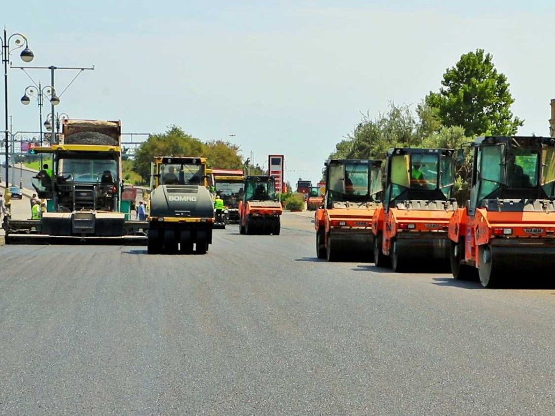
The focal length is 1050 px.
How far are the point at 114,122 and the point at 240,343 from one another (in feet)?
88.2

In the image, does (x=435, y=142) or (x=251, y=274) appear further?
(x=435, y=142)

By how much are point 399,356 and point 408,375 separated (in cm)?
106

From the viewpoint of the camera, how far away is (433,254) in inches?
898

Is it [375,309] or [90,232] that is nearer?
[375,309]

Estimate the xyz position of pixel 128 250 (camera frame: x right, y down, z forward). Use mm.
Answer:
(-4444, 1266, 31410)

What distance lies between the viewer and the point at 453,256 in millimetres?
20932

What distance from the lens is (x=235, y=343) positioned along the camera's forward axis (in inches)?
440

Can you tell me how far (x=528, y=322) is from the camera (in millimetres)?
12986

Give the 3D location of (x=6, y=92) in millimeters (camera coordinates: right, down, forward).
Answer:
(-11217, -4777, 43614)

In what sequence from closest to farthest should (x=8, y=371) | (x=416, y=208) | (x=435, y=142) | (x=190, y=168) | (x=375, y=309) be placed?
(x=8, y=371)
(x=375, y=309)
(x=416, y=208)
(x=190, y=168)
(x=435, y=142)

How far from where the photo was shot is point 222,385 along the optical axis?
8879mm

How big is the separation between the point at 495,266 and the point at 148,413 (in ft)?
36.8

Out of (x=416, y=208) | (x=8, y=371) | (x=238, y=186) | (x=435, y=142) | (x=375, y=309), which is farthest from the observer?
(x=435, y=142)

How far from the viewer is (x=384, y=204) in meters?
24.8

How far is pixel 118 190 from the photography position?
3477cm

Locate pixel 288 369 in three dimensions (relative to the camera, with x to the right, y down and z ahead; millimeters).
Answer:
(102, 1480, 9601)

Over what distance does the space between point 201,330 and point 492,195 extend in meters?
8.82

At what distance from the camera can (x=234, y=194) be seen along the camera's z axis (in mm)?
65319

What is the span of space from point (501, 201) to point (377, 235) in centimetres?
642

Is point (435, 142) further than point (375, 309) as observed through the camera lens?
Yes

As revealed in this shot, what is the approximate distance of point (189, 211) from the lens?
29.5 metres

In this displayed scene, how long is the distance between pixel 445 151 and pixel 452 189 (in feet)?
3.18
